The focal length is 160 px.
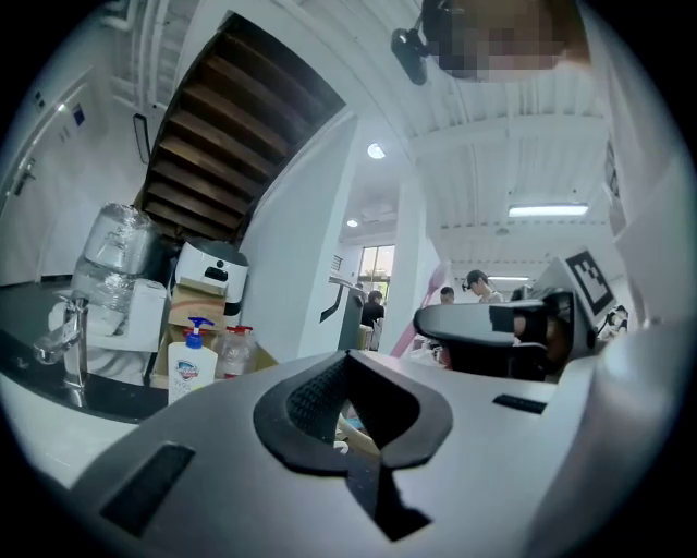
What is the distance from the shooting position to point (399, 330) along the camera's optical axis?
1265mm

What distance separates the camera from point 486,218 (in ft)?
7.058

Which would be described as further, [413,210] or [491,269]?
[491,269]

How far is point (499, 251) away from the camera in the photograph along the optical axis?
2.962 metres

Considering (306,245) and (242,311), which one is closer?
(306,245)

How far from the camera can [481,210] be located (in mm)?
2039

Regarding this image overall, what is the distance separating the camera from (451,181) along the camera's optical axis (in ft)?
5.740

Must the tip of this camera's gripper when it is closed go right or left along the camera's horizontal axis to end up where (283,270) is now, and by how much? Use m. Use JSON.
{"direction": "left", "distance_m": 0.418}

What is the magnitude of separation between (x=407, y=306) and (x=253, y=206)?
190.5cm

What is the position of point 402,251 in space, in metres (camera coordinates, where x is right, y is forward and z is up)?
(0.500, 1.448, 0.229)

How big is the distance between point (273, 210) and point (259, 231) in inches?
11.38

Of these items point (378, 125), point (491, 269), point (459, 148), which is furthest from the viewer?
point (491, 269)

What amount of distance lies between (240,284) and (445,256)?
4105 mm

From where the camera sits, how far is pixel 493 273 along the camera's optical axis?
370.0cm

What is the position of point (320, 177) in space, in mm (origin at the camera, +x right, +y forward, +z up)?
(-200, 1097, 734)

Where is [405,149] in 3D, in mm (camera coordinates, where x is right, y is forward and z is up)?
(553, 1291, 1209)

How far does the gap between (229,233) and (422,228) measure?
90.54 inches

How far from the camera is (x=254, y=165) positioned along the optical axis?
126.9cm

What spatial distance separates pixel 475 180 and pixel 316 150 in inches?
76.05

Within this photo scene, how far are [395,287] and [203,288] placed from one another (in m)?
1.403

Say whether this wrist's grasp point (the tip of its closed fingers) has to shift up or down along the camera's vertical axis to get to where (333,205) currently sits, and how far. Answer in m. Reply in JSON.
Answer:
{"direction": "up", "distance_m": 0.453}

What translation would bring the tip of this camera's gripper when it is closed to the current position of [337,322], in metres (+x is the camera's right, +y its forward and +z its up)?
(-0.091, 1.133, -0.303)

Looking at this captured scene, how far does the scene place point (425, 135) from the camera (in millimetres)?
1247

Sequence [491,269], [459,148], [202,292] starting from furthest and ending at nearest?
[491,269] > [459,148] > [202,292]

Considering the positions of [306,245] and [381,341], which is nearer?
[306,245]

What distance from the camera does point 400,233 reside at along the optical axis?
4.963ft

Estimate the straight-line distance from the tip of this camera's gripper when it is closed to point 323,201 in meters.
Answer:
1.007
